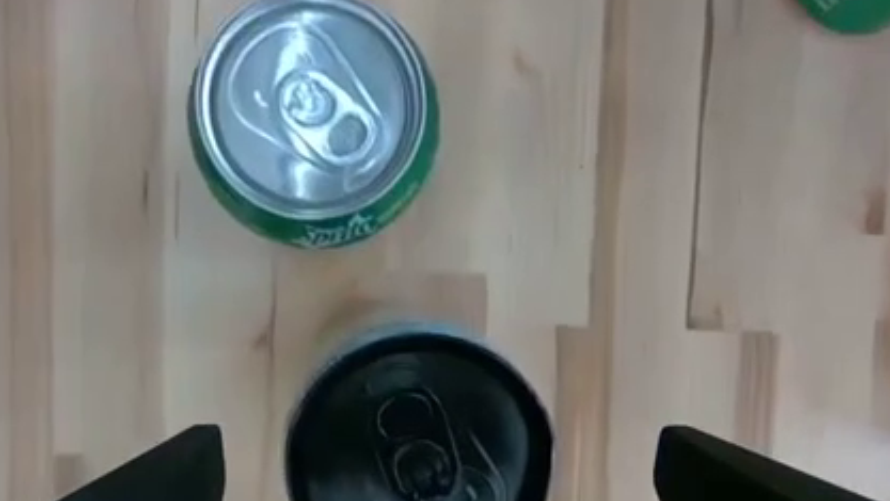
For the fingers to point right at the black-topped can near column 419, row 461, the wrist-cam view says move down.
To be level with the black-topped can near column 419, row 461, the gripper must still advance 1.0 inches.
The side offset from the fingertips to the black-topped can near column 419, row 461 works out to 0.2 inches to the left.
